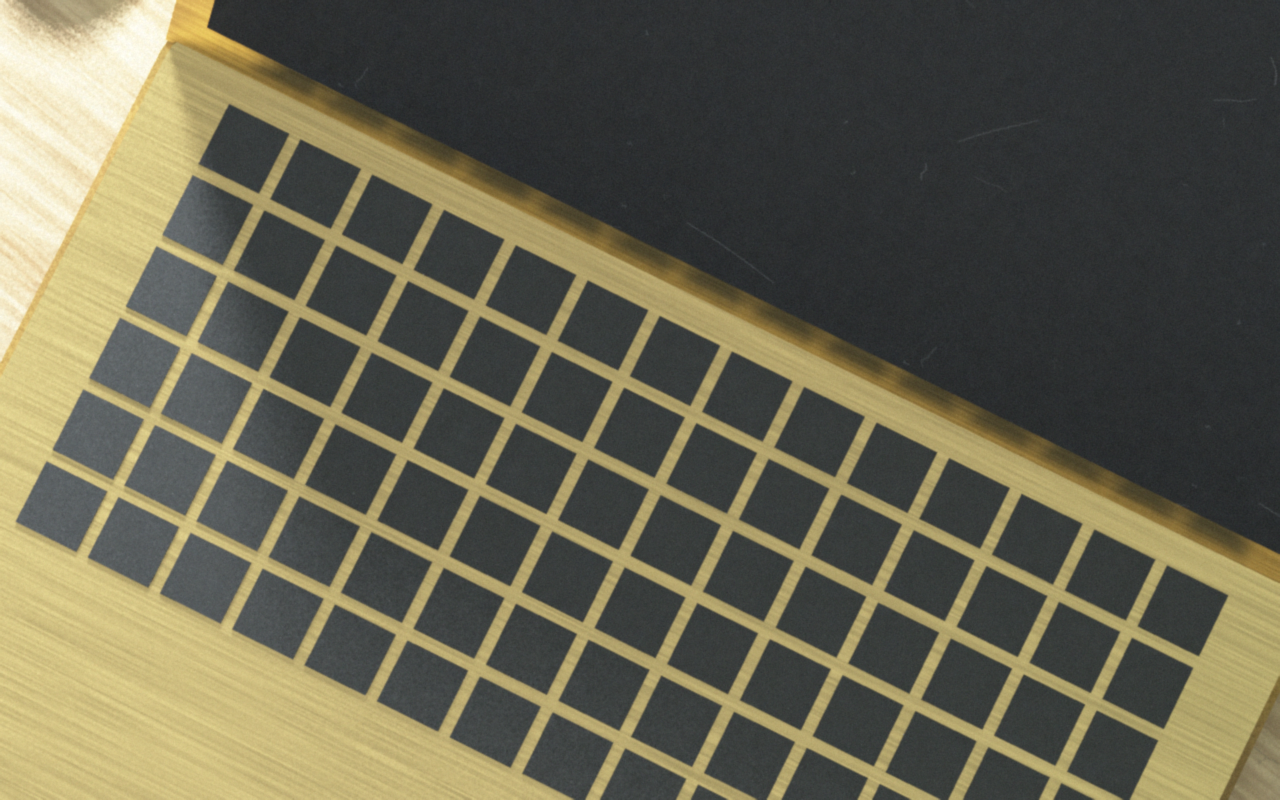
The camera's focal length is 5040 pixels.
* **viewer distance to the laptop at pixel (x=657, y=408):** 46.7 inches
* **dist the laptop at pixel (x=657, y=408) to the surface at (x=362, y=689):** 3.8 inches
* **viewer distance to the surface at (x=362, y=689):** 46.4 inches
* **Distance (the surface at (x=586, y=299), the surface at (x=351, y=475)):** 2.7 inches
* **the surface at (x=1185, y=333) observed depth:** 44.7 inches
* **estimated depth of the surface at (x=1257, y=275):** 43.9 inches
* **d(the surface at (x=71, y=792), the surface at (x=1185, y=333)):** 11.0 inches
